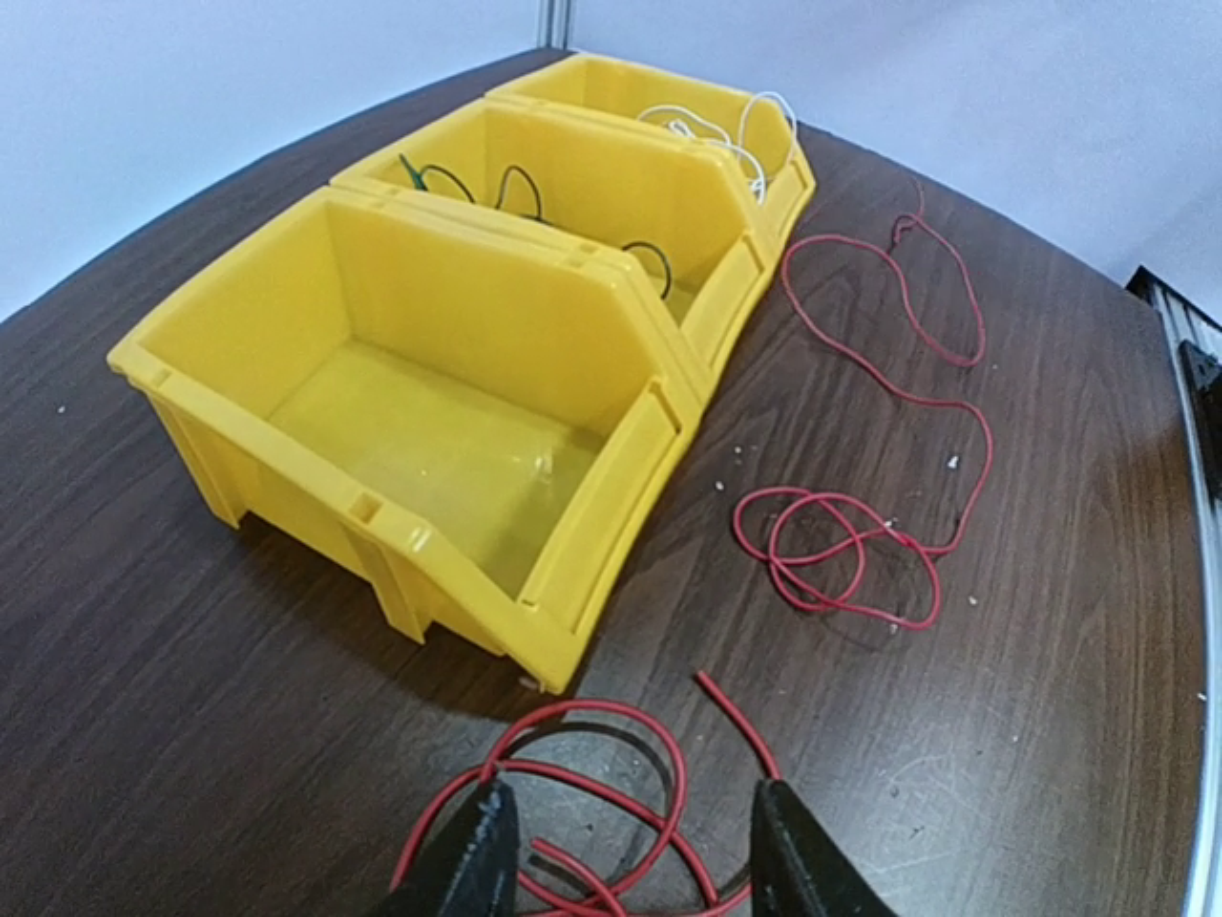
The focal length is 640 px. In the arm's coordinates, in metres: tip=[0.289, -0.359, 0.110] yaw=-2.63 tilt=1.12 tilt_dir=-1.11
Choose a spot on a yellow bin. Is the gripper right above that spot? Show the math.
Yellow bin: at (451, 402)
Spot straight below the gripper: (599, 863)
Offset right in the picture ~ -0.070 m
Offset up in the picture ~ 0.175 m
Picture right, in the arm's axes = (cos(yaw), sin(yaw)) = (cos(-2.63), sin(-2.63)) = (-0.872, -0.490)
Picture up, in the arm's axes = (-sin(yaw), cos(yaw)) = (0.490, -0.872)
Move = offset right * picture right + offset up * picture up = -0.070 * (-0.872, -0.490) + 0.175 * (0.490, -0.872) = (0.147, -0.118) m
Target = tip + move = (0.289, -0.359) + (0.147, -0.118) = (0.436, -0.477) m
Length of the move = sqrt(0.147**2 + (-0.118)**2) = 0.189 m
Lined up (within 0.02 m)? 0.189 >= 0.02, so no
